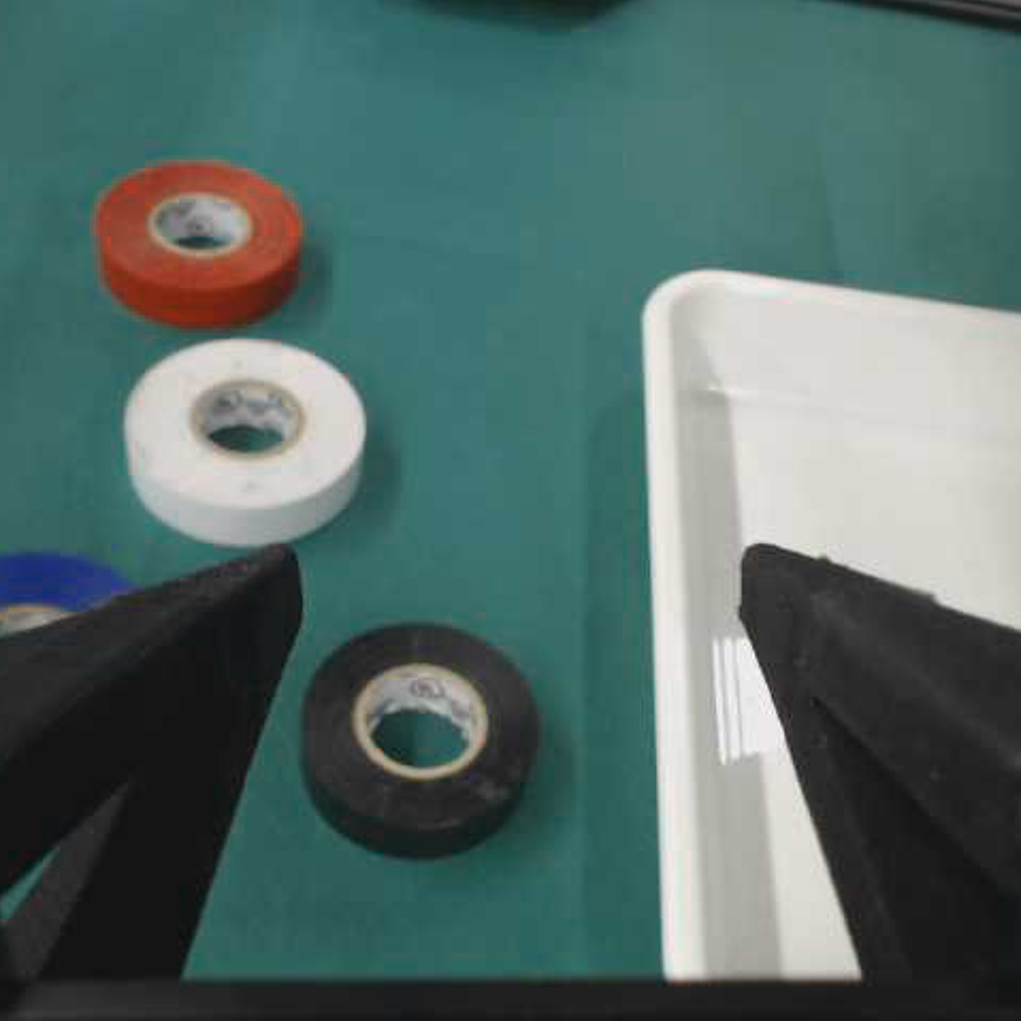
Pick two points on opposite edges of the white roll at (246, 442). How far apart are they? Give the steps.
Actual size ≈ 7.2 cm
Endpoints: (126, 442), (363, 442)
Size in the image = 363 − 126 = 237 px
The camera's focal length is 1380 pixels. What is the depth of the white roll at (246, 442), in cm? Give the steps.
Distance from the camera = focal length × actual size / size in the image = 1380 × 7.2 / 237 = 41.9 cm
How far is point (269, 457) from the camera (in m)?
0.43
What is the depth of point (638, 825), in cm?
39.0
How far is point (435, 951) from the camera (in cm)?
35.5
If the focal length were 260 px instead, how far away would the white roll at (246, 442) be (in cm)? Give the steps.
Distance from the camera = focal length × actual size / size in the image = 260 × 7.2 / 237 = 7.9 cm
